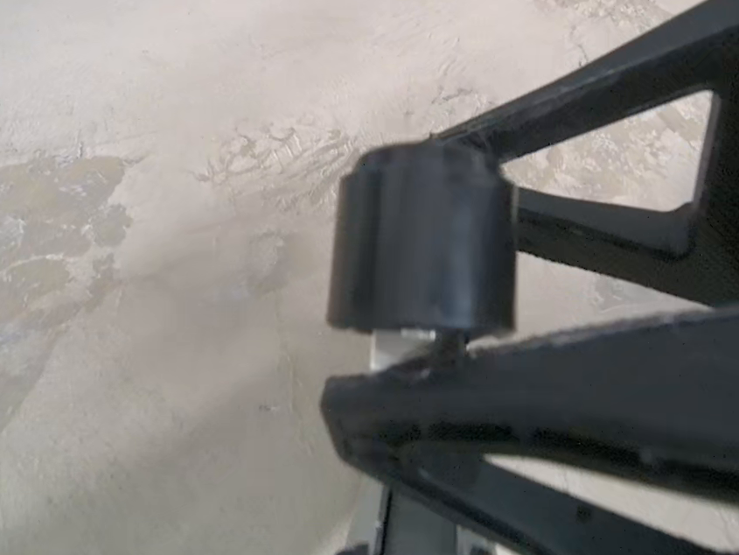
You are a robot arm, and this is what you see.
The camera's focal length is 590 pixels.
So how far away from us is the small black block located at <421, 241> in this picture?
7.6 centimetres
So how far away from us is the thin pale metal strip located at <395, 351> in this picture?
8.2 centimetres
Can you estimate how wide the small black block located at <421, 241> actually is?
2.5 centimetres
